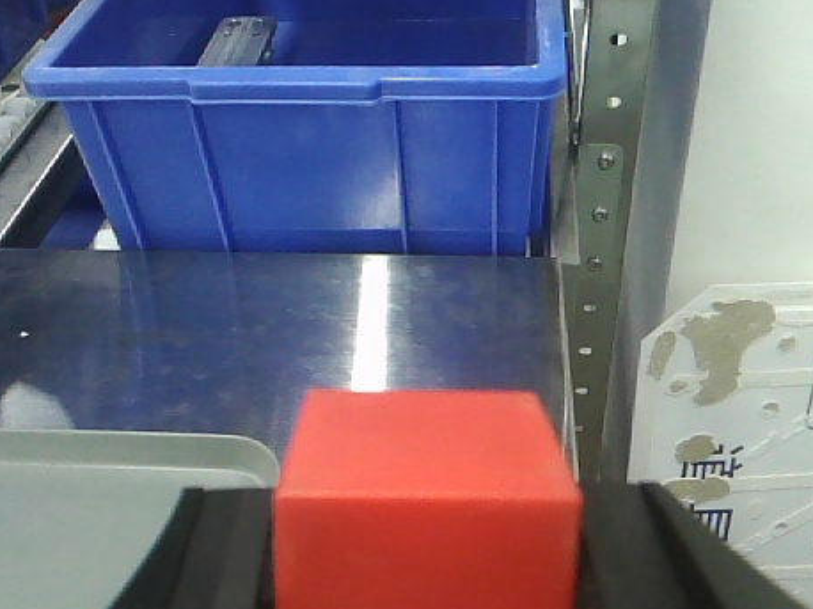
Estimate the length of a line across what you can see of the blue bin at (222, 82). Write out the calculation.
Real span ≈ 34.1 cm
Edge pixels: (27, 82), (563, 82)
Apparent span = 563 − 27 = 536 px
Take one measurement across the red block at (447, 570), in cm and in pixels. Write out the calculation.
Real span ≈ 3.4 cm
Edge pixels: (276, 568), (576, 573)
Apparent span = √((576 − 276)² + (573 − 568)²) = 300 px
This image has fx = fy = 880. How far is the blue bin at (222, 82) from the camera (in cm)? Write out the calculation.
Distance from the camera = focal length × real span ÷ apparent span = 880 × 34.1 ÷ 536 = 56.0 cm
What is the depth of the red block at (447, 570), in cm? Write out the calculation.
Distance from the camera = focal length × real span ÷ apparent span = 880 × 3.4 ÷ 300 = 10.0 cm
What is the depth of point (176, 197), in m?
0.63
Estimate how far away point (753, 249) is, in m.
0.85
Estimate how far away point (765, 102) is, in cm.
77.0
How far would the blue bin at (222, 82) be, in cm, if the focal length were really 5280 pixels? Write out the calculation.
Distance from the camera = focal length × real span ÷ apparent span = 5280 × 34.1 ÷ 536 = 335.9 cm
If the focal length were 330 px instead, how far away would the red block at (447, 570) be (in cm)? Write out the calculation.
Distance from the camera = focal length × real span ÷ apparent span = 330 × 3.4 ÷ 300 = 3.7 cm
